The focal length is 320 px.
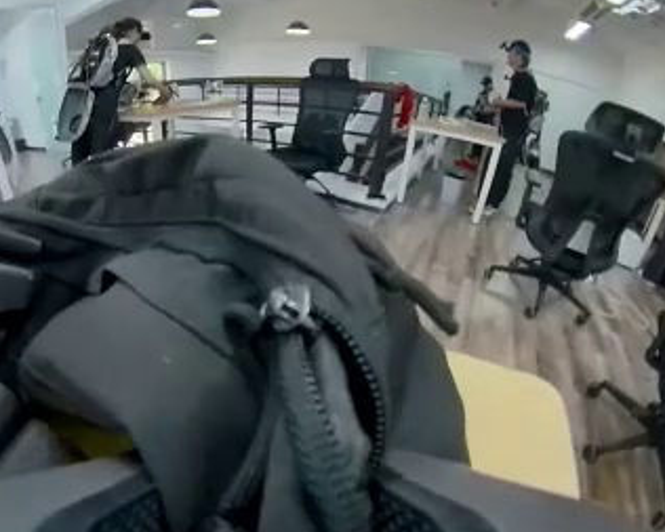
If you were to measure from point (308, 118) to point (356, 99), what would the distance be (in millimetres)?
416

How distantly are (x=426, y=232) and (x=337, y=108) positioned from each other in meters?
1.174

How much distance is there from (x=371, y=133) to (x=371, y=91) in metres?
0.376

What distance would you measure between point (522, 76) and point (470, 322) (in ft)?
8.629

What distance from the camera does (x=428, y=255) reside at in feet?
7.167

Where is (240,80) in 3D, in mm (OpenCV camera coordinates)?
(-817, -1793, 2722)

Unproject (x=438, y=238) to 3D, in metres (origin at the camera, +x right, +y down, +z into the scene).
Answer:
(0.828, -0.214, 2.467)

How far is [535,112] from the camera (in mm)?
2753

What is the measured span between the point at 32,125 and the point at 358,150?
5543mm

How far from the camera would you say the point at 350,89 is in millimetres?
2220

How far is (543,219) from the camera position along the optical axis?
61.23 inches

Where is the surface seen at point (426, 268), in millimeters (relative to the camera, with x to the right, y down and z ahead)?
(597, 11, 2026)

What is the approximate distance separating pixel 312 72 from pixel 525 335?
7.690 feet

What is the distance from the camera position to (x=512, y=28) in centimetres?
478.4

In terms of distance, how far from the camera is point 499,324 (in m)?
1.625

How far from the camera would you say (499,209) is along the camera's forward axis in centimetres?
346.0

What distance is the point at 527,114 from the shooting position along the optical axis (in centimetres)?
275.3

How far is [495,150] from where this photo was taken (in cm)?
256.5
